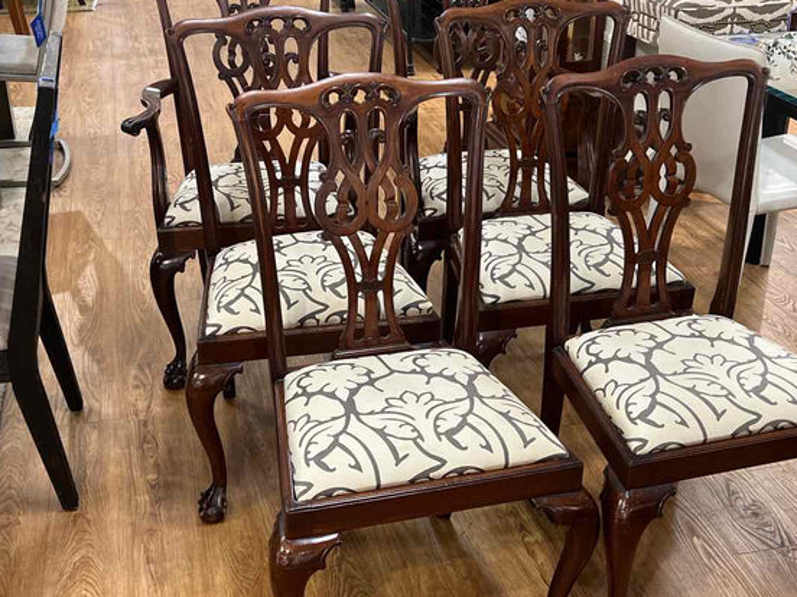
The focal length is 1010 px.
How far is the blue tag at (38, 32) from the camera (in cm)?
331.1
